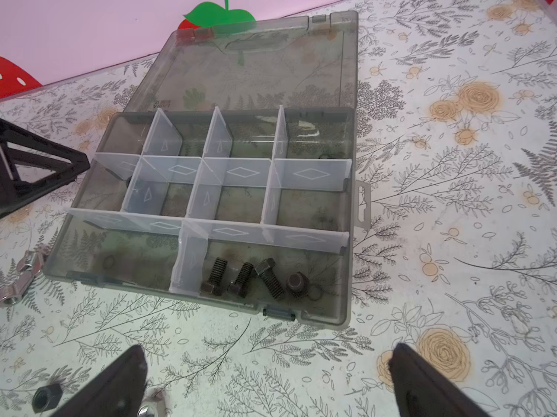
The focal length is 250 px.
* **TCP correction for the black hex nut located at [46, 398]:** Left 219 mm, then down 175 mm.
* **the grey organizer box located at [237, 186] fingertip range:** 228 mm.
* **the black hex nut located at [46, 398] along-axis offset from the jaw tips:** 87 mm.
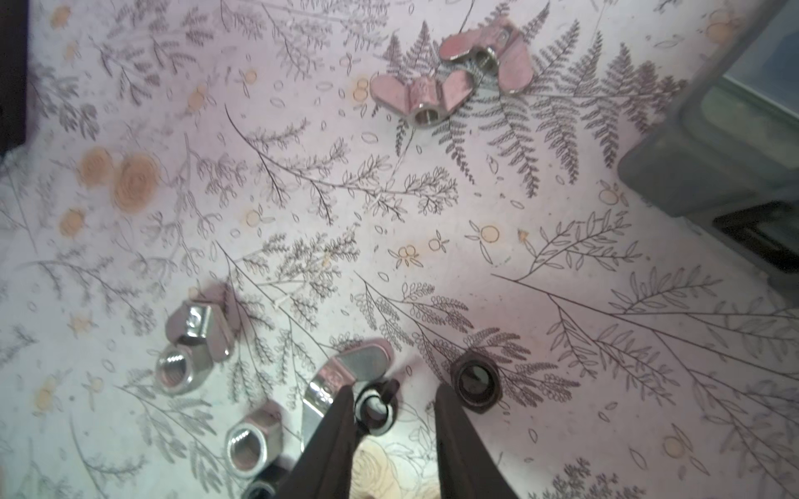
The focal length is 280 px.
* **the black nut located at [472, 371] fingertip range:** 53 mm.
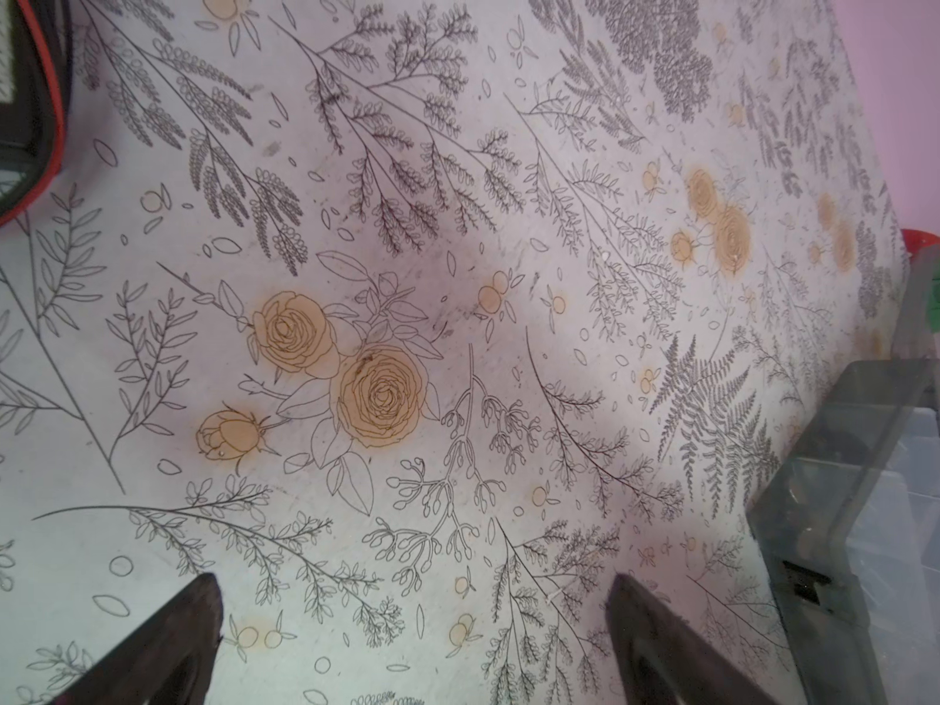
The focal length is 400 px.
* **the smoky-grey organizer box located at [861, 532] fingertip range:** 314 mm.
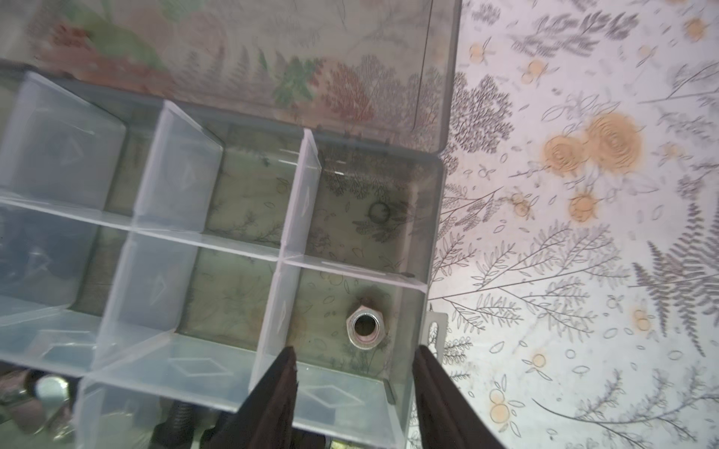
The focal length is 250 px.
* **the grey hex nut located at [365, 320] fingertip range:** 79 mm.
